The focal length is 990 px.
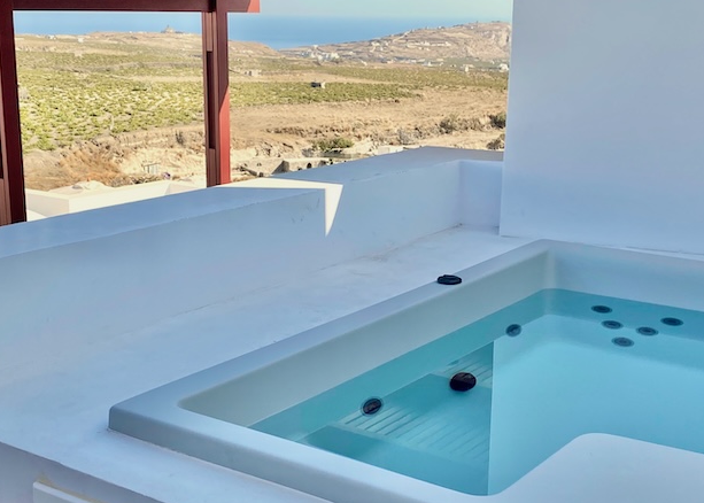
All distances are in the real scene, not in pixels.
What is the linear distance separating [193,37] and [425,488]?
30.1 meters

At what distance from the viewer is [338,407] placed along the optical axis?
2.37 meters

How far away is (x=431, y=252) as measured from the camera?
3562 mm

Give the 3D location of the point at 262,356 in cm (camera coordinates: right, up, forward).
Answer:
(-20, -24, 221)

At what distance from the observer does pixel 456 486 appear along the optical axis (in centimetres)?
206

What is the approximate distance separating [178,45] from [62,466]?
2909 cm

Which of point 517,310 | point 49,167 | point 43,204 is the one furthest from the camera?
point 49,167

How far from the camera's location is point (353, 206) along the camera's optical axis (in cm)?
341

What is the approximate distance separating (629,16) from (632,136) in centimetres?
42

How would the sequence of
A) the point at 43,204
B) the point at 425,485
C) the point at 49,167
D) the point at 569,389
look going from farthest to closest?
the point at 49,167, the point at 43,204, the point at 569,389, the point at 425,485

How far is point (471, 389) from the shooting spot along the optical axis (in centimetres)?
266

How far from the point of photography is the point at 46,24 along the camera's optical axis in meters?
26.6

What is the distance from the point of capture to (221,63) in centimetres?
733

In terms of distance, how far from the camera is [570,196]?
3.72 metres

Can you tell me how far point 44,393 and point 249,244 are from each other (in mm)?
994

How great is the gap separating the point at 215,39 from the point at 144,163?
1510 cm

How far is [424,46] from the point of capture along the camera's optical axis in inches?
1144

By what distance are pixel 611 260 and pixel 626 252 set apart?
59 millimetres

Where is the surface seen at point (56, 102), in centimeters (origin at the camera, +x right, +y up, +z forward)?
(-712, 358, 2406)

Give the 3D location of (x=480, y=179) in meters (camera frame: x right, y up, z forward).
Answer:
(0.52, 0.29, 4.03)

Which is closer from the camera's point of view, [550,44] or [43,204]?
[550,44]

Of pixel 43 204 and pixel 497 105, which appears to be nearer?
pixel 43 204

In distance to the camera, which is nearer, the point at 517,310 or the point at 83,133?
the point at 517,310
